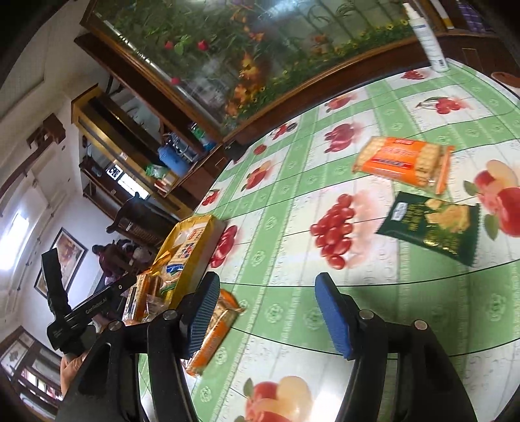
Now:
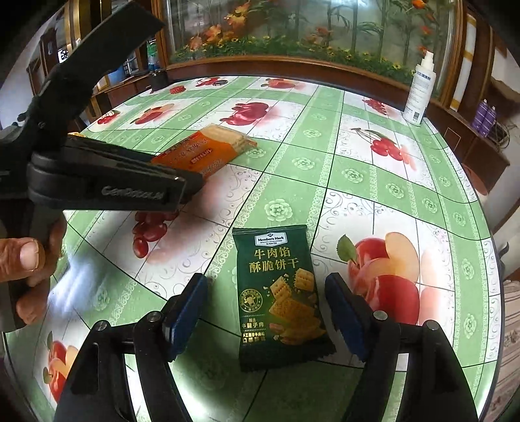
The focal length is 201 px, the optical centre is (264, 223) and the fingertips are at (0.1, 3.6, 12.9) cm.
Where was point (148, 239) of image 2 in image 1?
[339, 253]
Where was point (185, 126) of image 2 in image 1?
[300, 169]
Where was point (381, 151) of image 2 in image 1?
[445, 111]
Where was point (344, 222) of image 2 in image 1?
[459, 173]
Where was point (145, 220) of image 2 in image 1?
[327, 243]
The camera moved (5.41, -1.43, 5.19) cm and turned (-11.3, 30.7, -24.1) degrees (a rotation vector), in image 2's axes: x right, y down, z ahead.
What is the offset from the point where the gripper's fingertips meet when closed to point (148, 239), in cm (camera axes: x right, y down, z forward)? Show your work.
Match in image 1: (339, 253)
Lens distortion: too large to triangulate
Estimated depth ≈ 13.8 cm
Right of the camera ≈ -9.2 cm
Down from the camera ≈ 1.2 cm
Offset = (right, down, depth) - fingertips = (-9.2, 1.2, 13.8) - (0.1, 3.6, 12.9) = (-9.3, -2.4, 0.9) cm
Between the fingers? no
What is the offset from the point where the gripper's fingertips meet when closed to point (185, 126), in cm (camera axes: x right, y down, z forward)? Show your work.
Match in image 1: (300, 169)
Lens distortion: too large to triangulate
Estimated depth ≈ 25.0 cm
Right of the camera ≈ -11.6 cm
Down from the camera ≈ -14.2 cm
Offset = (right, down, depth) - fingertips = (-11.6, -14.2, 25.0) - (0.1, 3.6, 12.9) = (-11.7, -17.8, 12.1) cm
Between the fingers? no
